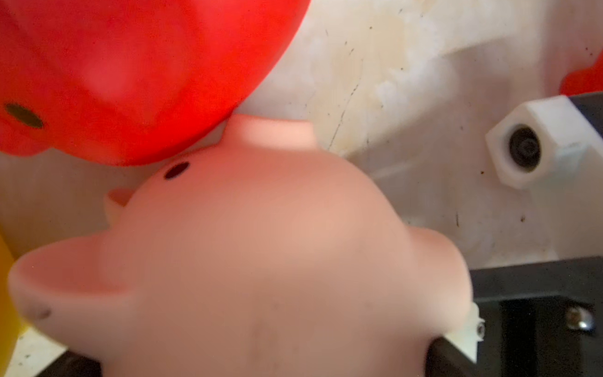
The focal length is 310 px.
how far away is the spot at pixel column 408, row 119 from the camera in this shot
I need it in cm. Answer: approx. 19.0 centimetres
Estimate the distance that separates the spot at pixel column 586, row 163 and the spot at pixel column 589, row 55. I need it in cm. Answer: approx. 14.5 centimetres
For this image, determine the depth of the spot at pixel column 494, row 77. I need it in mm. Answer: approx. 211 millimetres
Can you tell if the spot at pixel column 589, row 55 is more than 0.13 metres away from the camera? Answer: yes
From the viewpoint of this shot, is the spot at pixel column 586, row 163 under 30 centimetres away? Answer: yes
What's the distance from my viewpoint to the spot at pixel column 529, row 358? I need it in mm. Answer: approx. 133 millimetres
